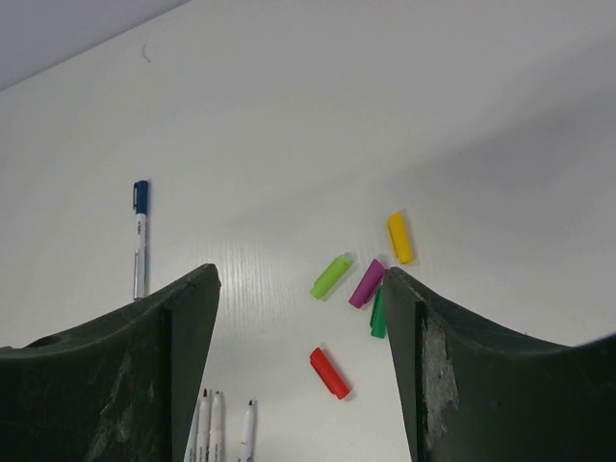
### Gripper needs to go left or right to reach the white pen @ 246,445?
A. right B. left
B. left

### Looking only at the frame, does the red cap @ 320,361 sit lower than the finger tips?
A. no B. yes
B. yes

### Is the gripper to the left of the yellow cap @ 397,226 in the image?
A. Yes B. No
A. Yes

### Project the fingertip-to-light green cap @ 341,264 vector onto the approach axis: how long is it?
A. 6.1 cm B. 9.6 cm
B. 9.6 cm

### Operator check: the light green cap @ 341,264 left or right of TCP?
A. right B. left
A. right

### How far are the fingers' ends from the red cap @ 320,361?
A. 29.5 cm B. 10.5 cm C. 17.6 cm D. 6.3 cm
C. 17.6 cm

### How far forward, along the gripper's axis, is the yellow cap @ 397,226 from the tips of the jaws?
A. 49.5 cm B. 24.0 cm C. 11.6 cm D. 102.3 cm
C. 11.6 cm

